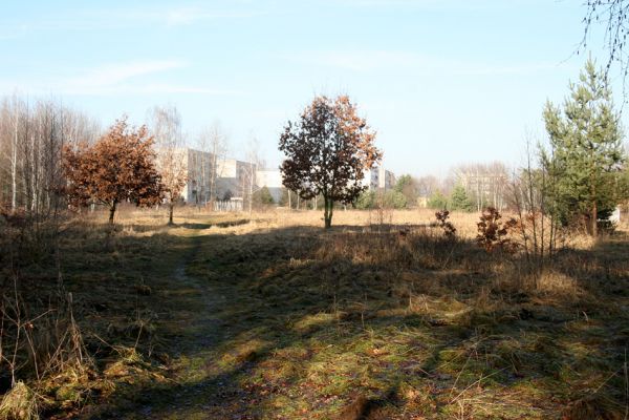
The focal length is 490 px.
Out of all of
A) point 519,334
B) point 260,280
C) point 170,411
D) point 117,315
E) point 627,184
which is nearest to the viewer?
point 170,411

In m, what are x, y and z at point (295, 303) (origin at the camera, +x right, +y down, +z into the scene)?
(-0.29, 1.39, 7.27)

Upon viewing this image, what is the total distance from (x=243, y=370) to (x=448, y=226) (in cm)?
873

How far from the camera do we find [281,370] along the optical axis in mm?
4367

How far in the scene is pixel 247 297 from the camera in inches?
314

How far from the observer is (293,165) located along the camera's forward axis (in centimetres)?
2019

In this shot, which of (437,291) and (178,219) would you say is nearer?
(437,291)

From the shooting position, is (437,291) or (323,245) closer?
(437,291)

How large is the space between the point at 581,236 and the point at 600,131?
13.8 ft

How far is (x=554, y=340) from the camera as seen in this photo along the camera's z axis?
15.0 feet

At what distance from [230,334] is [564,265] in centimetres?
614

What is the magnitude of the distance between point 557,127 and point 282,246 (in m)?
11.4

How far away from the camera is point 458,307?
612 centimetres

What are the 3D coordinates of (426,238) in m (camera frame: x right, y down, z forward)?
(2.65, 0.68, 11.64)

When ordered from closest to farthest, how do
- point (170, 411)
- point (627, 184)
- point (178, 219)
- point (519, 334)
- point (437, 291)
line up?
1. point (170, 411)
2. point (519, 334)
3. point (437, 291)
4. point (627, 184)
5. point (178, 219)

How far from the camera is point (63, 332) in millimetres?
4426

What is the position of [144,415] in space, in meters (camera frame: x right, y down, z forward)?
(-1.22, 1.47, 3.52)

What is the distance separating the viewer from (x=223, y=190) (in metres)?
71.1

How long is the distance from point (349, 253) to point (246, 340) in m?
5.68

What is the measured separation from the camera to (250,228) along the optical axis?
20375 mm

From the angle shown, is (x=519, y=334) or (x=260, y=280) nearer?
(x=519, y=334)

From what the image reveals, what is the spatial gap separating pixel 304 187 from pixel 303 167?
1.07 meters

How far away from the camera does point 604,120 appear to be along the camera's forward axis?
17.1m
